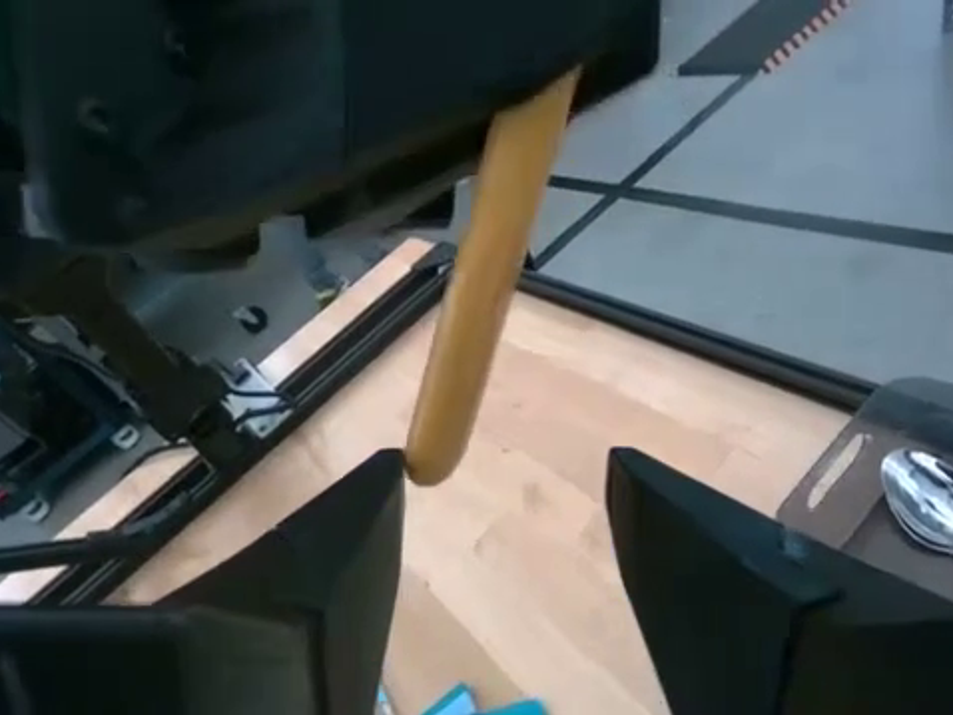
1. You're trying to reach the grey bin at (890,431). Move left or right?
right
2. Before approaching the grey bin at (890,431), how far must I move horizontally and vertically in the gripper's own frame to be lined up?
right: 26.3cm; down: 12.0cm
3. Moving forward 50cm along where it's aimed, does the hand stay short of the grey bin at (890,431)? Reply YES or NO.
NO
